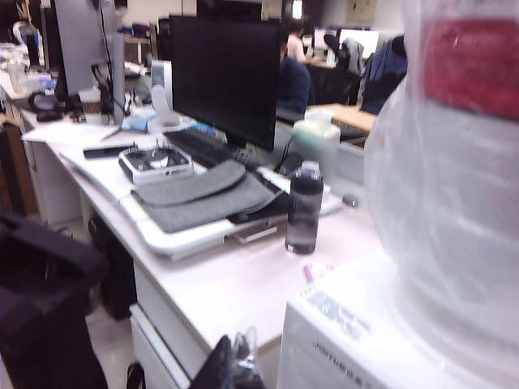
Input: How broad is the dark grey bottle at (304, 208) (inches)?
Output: 2.6 in.
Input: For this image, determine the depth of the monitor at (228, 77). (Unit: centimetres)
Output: 106.2 cm.
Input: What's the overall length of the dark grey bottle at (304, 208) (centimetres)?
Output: 20.7 cm.
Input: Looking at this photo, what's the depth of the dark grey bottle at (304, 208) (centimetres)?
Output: 77.4 cm.
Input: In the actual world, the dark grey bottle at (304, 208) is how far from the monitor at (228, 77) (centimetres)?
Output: 50.3 cm.
